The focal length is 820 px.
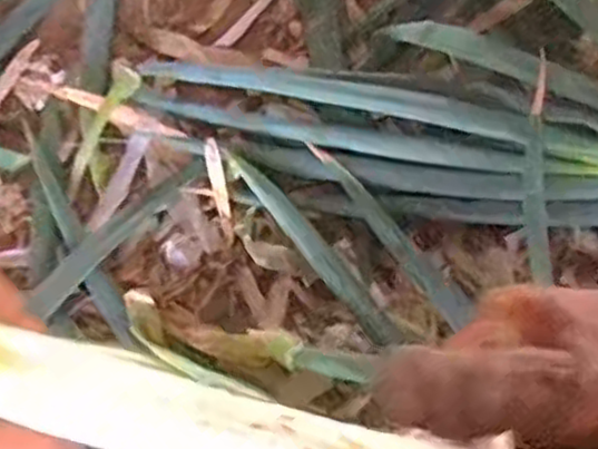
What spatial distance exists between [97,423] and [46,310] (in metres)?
0.605

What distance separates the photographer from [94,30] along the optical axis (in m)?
0.922

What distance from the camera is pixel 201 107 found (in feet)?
2.804

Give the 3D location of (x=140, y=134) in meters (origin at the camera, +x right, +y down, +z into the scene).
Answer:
(-0.149, -0.085, 0.849)

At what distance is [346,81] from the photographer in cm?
84.4

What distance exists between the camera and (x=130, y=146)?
846 millimetres

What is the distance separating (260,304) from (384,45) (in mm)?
313

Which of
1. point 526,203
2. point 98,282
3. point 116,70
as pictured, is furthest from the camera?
point 116,70

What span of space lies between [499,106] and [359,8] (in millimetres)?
221

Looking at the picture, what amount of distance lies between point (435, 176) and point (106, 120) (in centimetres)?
33.5

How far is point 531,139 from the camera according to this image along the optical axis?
2.413 ft

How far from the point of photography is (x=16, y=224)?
834mm

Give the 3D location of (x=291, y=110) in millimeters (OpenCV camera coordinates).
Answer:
(-2, -111, 838)

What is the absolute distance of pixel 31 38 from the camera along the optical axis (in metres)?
0.934

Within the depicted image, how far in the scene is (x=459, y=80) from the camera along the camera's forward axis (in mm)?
803

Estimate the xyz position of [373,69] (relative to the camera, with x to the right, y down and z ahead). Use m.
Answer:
(0.083, -0.160, 0.874)

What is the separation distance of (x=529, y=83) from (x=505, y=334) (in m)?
0.577

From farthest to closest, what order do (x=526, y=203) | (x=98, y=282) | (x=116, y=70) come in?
(x=116, y=70), (x=98, y=282), (x=526, y=203)

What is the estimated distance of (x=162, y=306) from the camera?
777mm

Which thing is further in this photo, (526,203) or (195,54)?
(195,54)

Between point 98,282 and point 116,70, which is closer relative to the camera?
point 98,282

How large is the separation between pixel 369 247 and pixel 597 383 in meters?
0.574
